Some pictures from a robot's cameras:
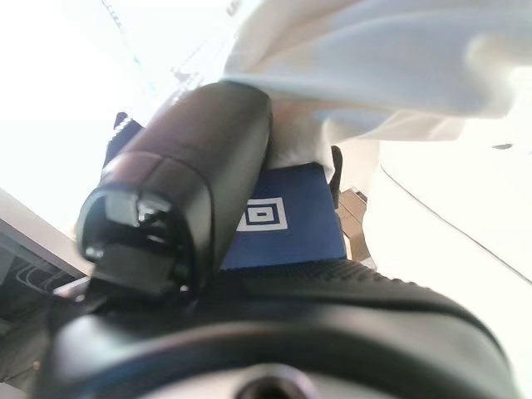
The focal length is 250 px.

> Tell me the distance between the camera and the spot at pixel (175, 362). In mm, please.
42mm
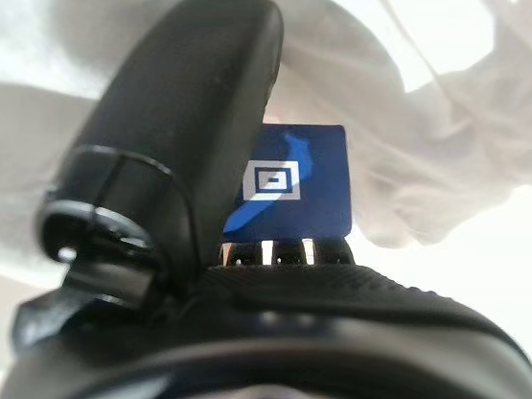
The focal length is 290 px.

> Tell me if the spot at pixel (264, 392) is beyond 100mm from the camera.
no
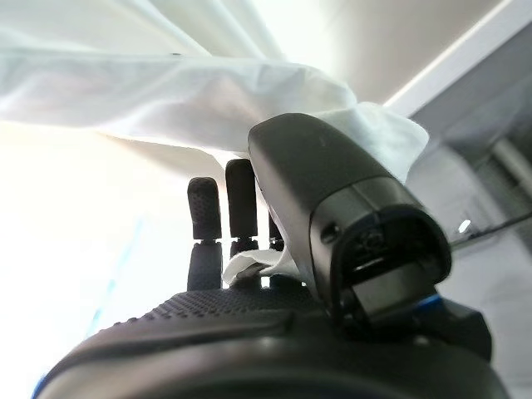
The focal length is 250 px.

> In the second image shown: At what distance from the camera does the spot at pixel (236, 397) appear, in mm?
45mm
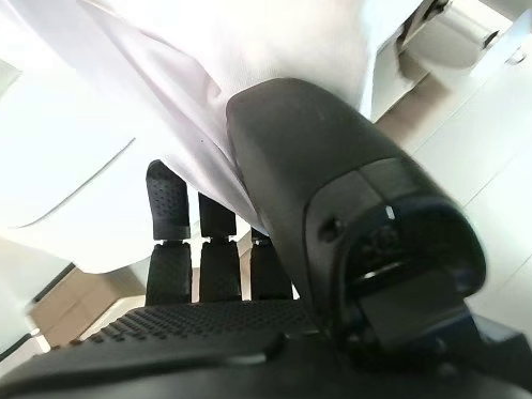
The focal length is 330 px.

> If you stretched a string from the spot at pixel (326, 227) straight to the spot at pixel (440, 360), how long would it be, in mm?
24mm
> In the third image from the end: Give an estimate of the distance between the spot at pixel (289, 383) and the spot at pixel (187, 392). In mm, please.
16mm
